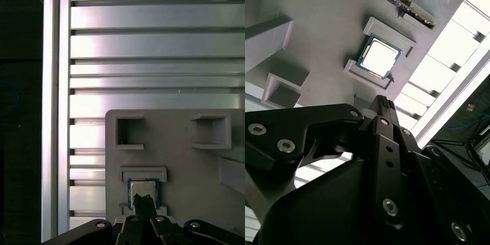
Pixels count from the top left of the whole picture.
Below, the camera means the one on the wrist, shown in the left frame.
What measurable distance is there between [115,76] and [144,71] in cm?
3.9

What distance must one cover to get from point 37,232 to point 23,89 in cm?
80.9

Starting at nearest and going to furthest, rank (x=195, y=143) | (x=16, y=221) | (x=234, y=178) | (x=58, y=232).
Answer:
(x=234, y=178), (x=195, y=143), (x=58, y=232), (x=16, y=221)

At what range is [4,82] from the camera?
3.919 ft

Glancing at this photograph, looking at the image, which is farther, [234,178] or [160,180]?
[160,180]

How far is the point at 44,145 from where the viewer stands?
0.884 ft

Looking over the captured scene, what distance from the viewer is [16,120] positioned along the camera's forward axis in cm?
117.6

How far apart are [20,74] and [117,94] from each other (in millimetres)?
1119

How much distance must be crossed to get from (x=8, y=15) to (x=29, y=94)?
1.597 feet

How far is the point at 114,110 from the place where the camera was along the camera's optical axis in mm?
261

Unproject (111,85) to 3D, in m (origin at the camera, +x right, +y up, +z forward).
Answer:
(-0.014, 0.049, 0.268)

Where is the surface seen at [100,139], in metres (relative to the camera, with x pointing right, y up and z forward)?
(-0.029, -0.022, 0.265)

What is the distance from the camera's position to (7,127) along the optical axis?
3.863ft

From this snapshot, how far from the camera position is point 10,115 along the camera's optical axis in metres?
1.181

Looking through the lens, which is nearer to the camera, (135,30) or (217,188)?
(217,188)

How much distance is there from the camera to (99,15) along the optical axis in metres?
0.273

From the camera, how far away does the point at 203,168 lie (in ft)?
0.810

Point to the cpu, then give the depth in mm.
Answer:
(144,186), 237 mm
